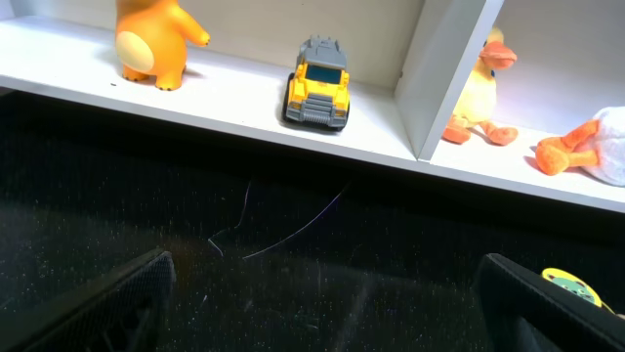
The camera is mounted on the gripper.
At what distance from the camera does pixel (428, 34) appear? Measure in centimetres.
~35.0 cm

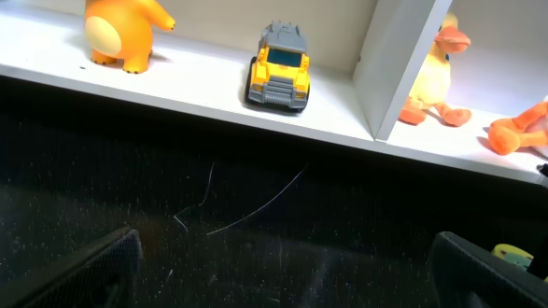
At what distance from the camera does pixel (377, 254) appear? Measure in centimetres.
~30.8 cm

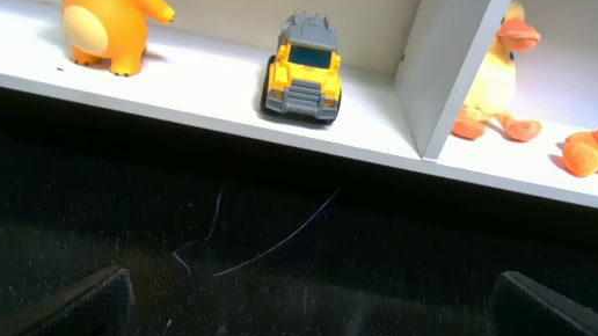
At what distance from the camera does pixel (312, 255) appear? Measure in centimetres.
~32.3 cm

